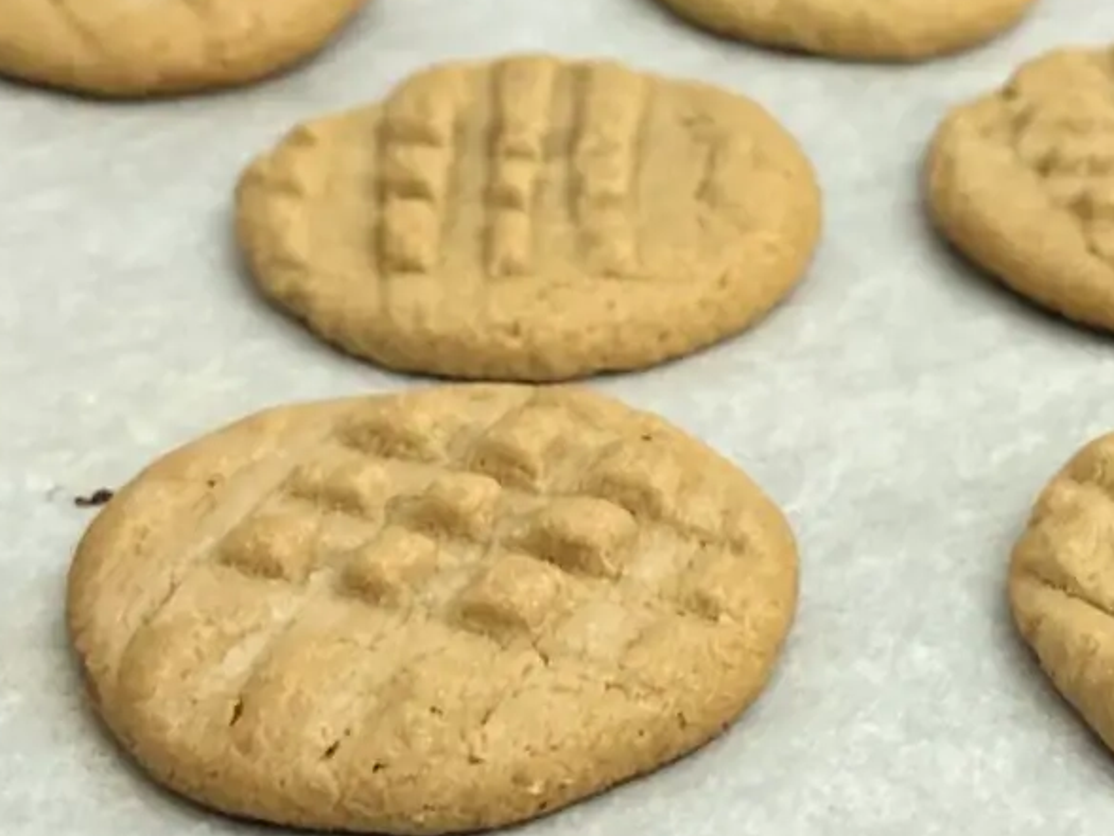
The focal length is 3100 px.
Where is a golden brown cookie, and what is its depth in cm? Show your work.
Pixel: (426, 608)
Endpoints: (72, 636), (793, 579)
Size in pixels = sqrt((793 - 72)^2 + (636 - 579)^2) = 723 px
True size ≈ 6.8 cm
Depth = focal length * true size / size in pixels = 3100 * 6.8 / 723 = 29.2 cm
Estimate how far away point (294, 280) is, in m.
0.331
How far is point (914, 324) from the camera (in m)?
0.341
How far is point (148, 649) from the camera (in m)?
0.285
